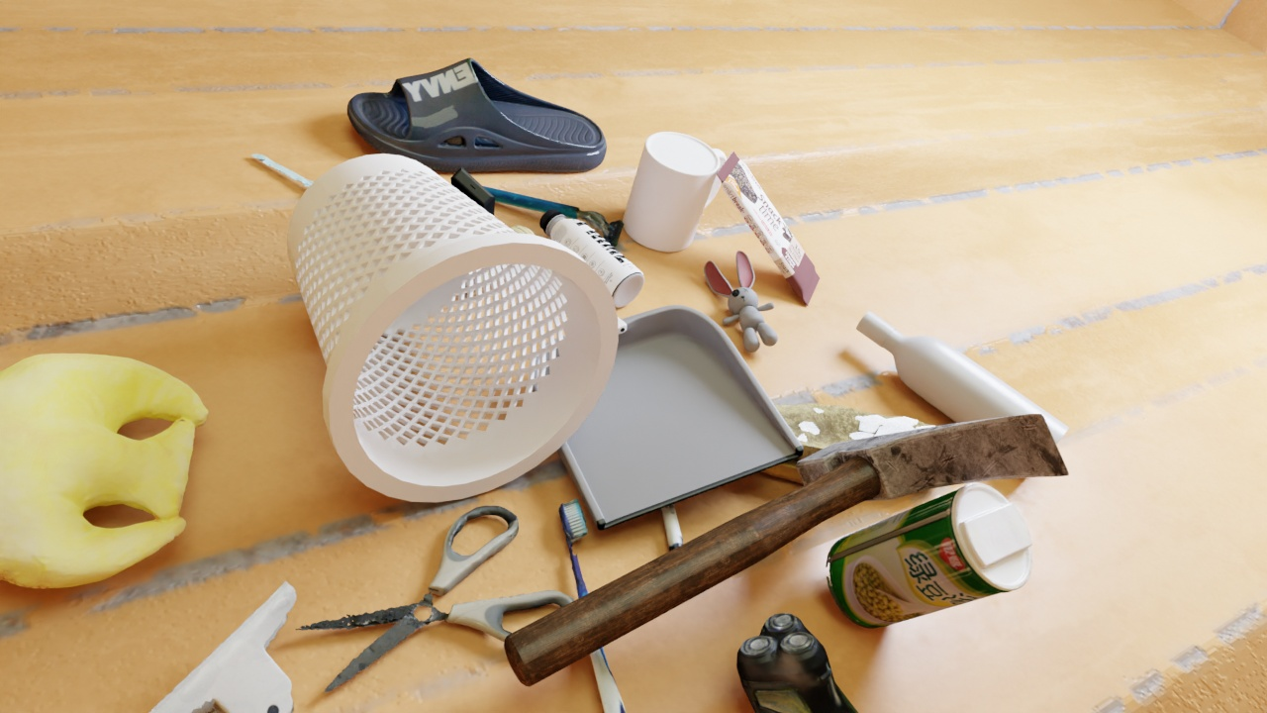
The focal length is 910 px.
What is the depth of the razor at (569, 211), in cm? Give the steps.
Edges: (485, 187), (619, 236)
Actual size across the line of sight ≈ 13.8 cm
Apparent size = sqrt((619 - 485)^2 + (236 - 187)^2) = 143 px
Distance from the camera = focal length * actual size / apparent size = 910 * 13.8 / 143 = 87.8 cm
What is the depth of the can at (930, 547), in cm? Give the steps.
Edges: (827, 583), (1028, 527)
Actual size across the line of sight ≈ 13.6 cm
Apparent size = sqrt((1028 - 827)^2 + (583 - 527)^2) = 209 px
Distance from the camera = focal length * actual size / apparent size = 910 * 13.6 / 209 = 59.2 cm
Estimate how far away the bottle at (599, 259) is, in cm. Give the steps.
Edges: (551, 210), (636, 298)
Actual size across the line of sight ≈ 11.1 cm
Apparent size = sqrt((636 - 551)^2 + (298 - 210)^2) = 122 px
Distance from the camera = focal length * actual size / apparent size = 910 * 11.1 / 122 = 82.8 cm
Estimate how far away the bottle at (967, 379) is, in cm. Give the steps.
Edges: (872, 313), (1057, 441)
Actual size across the line of sight ≈ 20.1 cm
Apparent size = sqrt((1057 - 872)^2 + (441 - 313)^2) = 225 px
Distance from the camera = focal length * actual size / apparent size = 910 * 20.1 / 225 = 81.3 cm
